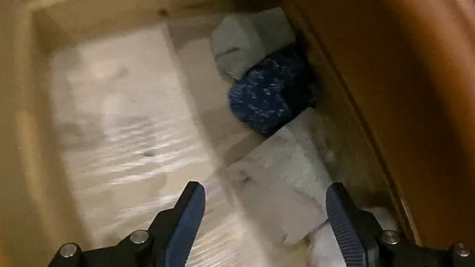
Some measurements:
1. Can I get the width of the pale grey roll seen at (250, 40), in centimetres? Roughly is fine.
9
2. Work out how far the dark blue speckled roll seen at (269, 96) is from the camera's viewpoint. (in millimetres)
236
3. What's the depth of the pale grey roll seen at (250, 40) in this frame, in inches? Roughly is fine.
10
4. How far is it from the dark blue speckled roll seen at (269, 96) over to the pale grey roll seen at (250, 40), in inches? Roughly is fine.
2
